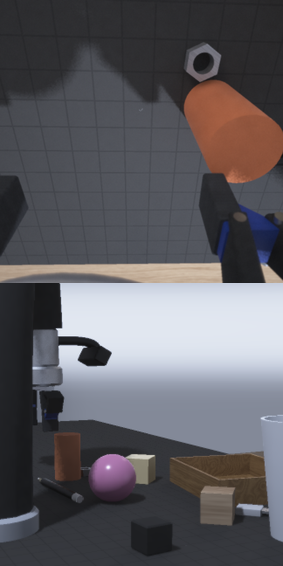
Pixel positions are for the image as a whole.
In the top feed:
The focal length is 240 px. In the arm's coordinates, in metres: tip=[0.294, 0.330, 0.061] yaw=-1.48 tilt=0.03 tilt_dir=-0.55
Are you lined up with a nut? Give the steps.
Nut: pixel (210, 67)
Spot straight below the gripper: (121, 132)
Offset right in the picture ≈ 0.058 m
Offset up in the picture ≈ 0.047 m
Picture right, in the arm's axes = (cos(yaw), sin(yaw)) = (cos(-1.48), sin(-1.48)) = (0.091, -0.996)
Picture up, in the arm's axes = (-sin(yaw), cos(yaw)) = (0.996, 0.091)
Move = offset right × picture right + offset up × picture up = 0.058 × (0.091, -0.996) + 0.047 × (0.996, 0.091) = (0.052, -0.053) m
Target = tip + move = (0.294, 0.330) + (0.052, -0.053) = (0.346, 0.277) m
Length of the move = √(0.052² + (-0.053)²) = 0.074 m
Lined up (within 0.02 m)? 0.074 ≥ 0.02, so no
